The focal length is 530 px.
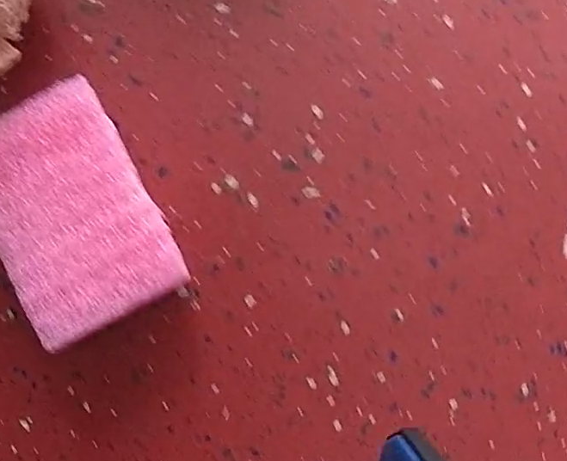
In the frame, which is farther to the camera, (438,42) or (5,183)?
(438,42)

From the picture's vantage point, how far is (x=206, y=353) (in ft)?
0.531

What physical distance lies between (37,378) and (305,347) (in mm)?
88

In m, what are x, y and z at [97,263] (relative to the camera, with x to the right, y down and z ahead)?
(-0.050, 0.009, 0.136)

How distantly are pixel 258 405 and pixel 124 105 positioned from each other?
10.5 centimetres

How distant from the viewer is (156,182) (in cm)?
15.7

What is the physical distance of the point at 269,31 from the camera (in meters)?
0.164

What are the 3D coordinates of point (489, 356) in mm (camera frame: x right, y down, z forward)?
(75, 42, 175)

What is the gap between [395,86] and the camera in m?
0.170

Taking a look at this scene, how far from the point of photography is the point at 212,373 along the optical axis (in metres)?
0.162

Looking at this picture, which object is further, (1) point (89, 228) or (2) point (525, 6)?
(2) point (525, 6)

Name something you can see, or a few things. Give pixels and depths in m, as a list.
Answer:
- red table (428, 126): 0.171 m

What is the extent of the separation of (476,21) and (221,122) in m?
0.102

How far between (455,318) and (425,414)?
0.111 feet

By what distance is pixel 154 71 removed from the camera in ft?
0.520

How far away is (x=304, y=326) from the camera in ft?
0.544

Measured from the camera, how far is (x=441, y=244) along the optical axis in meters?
0.172

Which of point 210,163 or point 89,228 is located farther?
point 210,163
